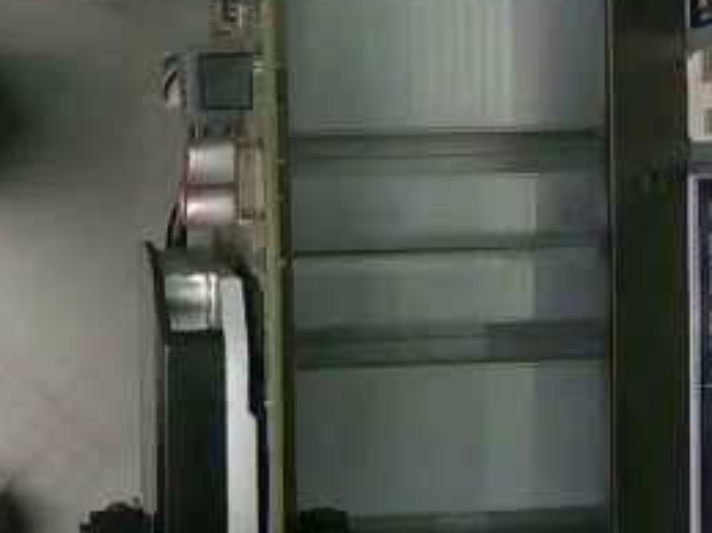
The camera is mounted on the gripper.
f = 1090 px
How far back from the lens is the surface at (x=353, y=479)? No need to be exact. It's 233 mm away.
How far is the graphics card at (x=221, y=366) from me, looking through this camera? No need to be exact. Approximately 145 mm.
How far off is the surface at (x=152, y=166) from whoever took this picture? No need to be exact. Around 214 mm.
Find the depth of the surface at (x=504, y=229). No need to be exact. It's 235 mm away.
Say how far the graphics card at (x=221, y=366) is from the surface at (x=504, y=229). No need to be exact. roughly 104 mm
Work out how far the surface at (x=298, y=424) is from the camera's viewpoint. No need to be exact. It's roughly 229 mm from the lens.
